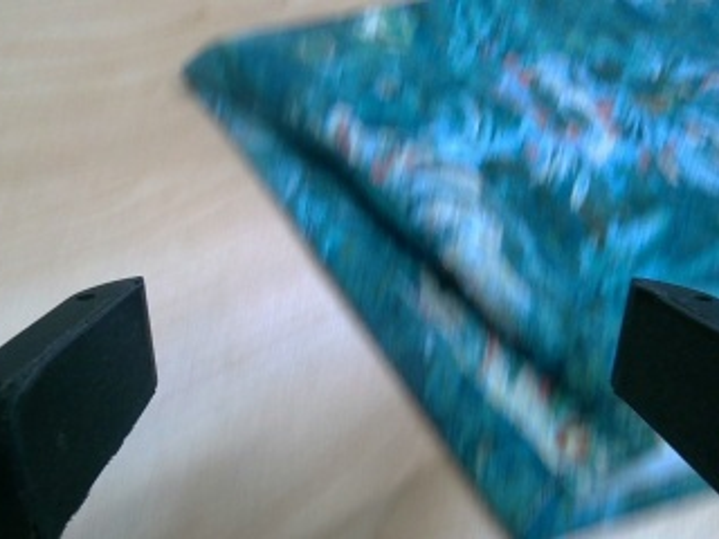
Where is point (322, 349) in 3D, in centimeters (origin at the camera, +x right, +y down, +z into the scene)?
(-1.1, 2.3, 13.8)

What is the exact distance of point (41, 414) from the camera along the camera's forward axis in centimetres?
5.9

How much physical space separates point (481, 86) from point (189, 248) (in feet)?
0.467

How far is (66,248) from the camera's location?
141mm

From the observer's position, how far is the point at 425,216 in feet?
0.512

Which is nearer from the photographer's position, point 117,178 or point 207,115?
point 117,178

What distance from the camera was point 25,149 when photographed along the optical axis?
0.160m

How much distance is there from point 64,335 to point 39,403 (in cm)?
1.0

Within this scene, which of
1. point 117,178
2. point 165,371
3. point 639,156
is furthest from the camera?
point 639,156

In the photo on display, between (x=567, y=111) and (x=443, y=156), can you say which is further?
(x=567, y=111)

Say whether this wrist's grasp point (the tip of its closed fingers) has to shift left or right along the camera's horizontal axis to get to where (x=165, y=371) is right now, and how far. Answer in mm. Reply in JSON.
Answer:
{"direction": "left", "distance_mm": 55}

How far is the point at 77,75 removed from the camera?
0.609 feet

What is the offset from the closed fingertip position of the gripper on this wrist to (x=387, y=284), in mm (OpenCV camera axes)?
(5, -3, 37)

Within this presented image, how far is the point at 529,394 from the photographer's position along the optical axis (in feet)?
0.452

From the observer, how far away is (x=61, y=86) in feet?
0.592

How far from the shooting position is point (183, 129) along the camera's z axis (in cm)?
17.8

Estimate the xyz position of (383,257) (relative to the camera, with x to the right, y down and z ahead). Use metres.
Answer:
(0.007, -0.004, 0.155)

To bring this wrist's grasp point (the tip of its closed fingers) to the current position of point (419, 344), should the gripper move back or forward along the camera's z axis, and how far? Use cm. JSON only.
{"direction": "forward", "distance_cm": 2.8}

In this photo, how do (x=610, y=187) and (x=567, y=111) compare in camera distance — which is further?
(x=567, y=111)

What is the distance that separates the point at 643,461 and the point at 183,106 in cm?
19.2

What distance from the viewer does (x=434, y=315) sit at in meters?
0.147

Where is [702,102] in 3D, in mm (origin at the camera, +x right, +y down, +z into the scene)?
(158, -77, 232)

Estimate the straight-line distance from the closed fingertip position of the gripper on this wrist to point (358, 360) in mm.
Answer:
31

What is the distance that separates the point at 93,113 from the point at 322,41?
92 millimetres

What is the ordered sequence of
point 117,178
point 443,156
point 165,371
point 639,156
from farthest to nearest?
point 639,156 > point 443,156 > point 117,178 > point 165,371

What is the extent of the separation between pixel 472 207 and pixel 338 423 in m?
0.082
